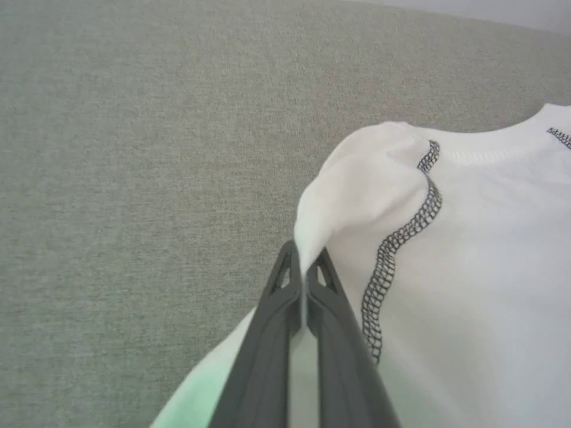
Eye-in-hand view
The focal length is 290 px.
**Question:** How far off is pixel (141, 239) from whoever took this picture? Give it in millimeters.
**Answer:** Around 141 millimeters.

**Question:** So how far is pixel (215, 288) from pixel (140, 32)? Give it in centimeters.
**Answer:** About 17.6 centimeters, straight-line.

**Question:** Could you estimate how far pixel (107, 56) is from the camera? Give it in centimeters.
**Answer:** Maybe 18.4 centimeters.

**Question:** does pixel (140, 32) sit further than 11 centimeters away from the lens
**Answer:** Yes.

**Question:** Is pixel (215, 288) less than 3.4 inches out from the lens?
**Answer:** No.

